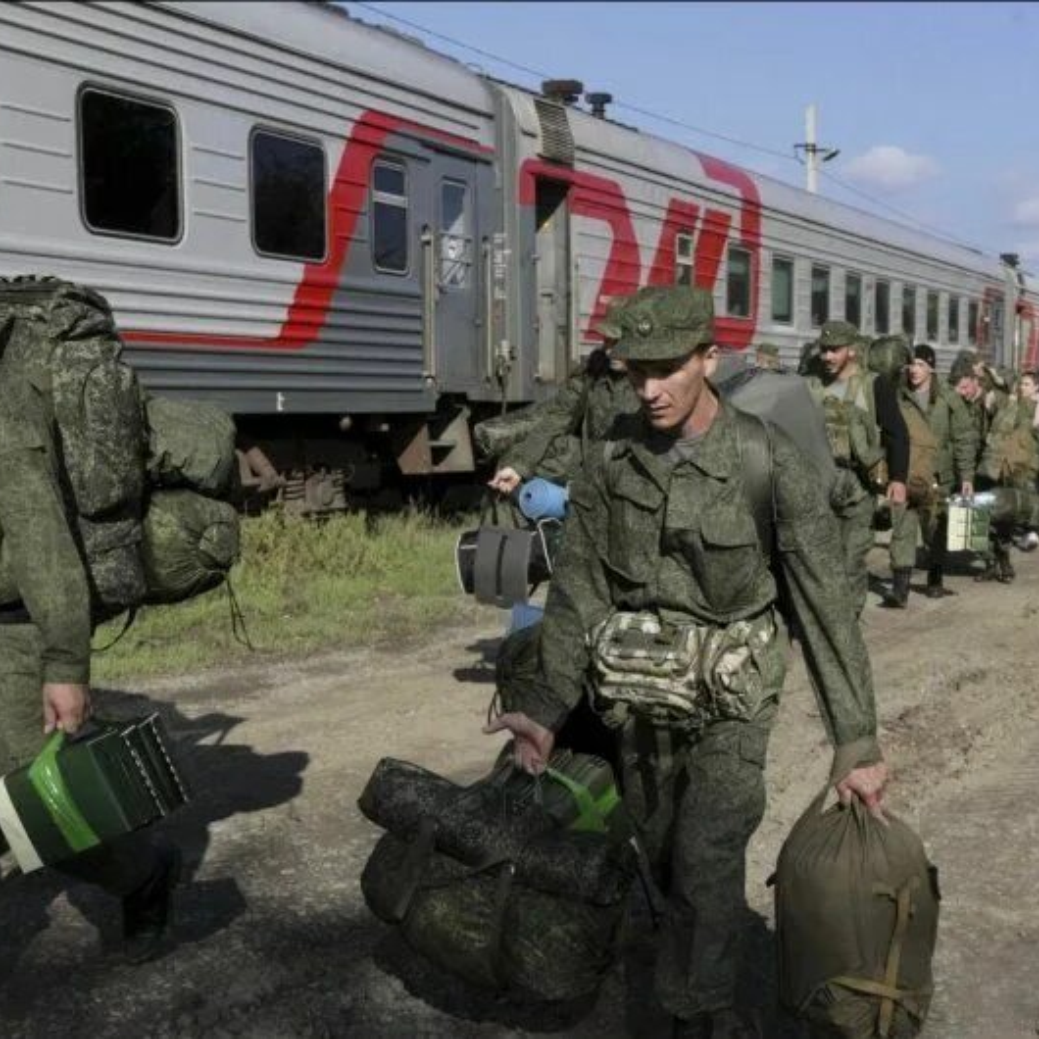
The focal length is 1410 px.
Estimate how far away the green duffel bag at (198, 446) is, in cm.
385.9
